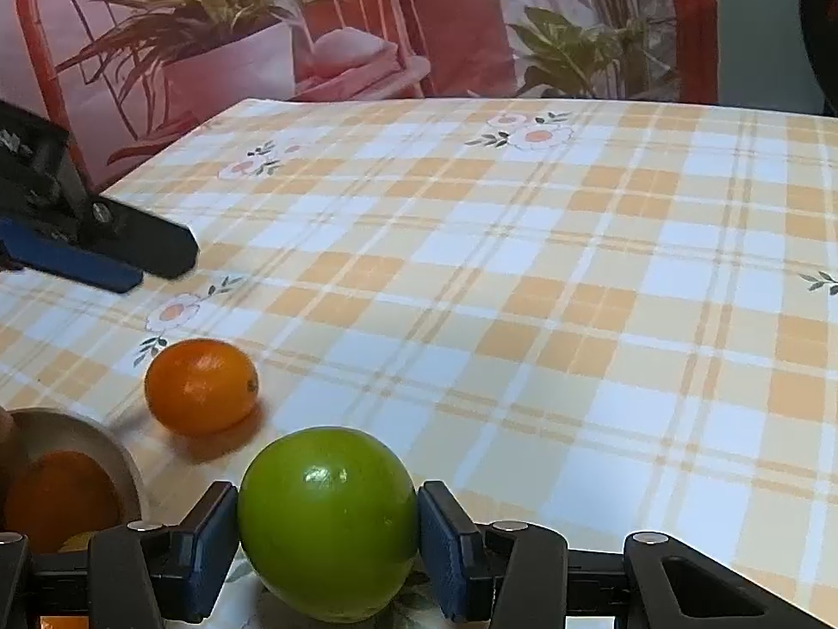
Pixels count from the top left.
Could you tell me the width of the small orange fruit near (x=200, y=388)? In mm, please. Probably around 41 millimeters.
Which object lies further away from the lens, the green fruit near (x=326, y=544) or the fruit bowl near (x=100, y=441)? It would be the fruit bowl.
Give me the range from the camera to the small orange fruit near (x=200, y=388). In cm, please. It's about 21.6 centimeters away.
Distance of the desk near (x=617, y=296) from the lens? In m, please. I'd estimate 0.223 meters.
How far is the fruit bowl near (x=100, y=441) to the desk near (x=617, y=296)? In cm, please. Roughly 19.2 centimeters in a straight line.
